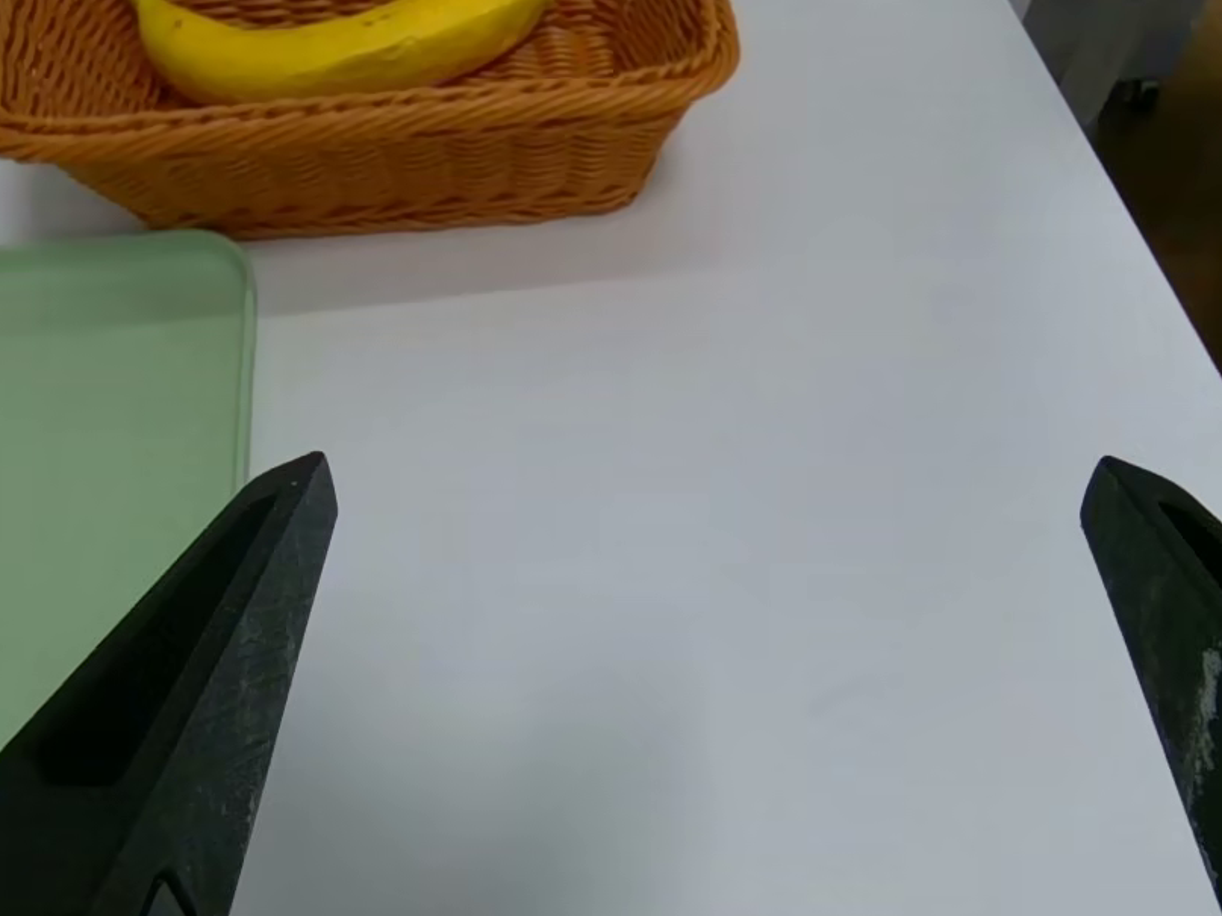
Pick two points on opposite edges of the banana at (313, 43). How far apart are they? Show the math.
Actual size: about 16.8 cm
Endpoints: (143, 43), (517, 43)
Apparent size = 517 - 143 = 374 px
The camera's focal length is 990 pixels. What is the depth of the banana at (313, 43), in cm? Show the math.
Depth = focal length * actual size / apparent size = 990 * 16.8 / 374 = 44.5 cm
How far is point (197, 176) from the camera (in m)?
0.386
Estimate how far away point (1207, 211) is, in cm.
151.8
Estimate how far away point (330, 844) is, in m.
0.313
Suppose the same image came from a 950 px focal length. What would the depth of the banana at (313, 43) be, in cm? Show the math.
Depth = focal length * actual size / apparent size = 950 * 16.8 / 374 = 42.7 cm
